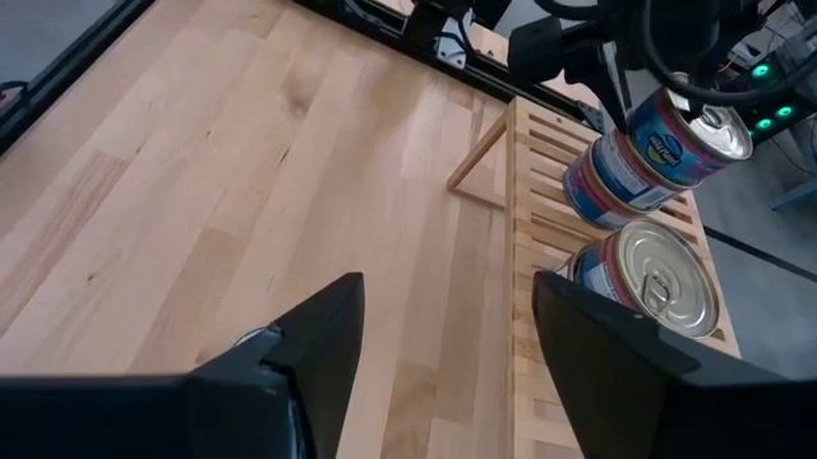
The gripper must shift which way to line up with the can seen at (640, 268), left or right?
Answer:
right
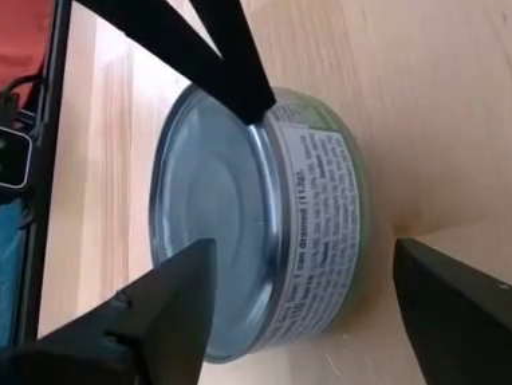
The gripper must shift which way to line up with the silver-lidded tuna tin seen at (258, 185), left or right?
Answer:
left
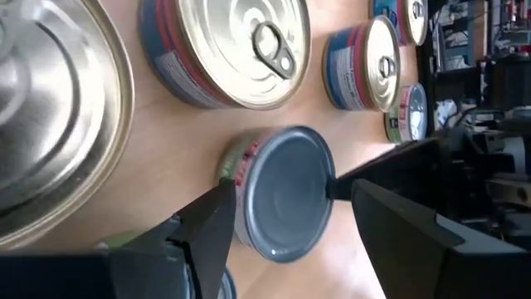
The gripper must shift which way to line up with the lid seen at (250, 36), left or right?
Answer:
left
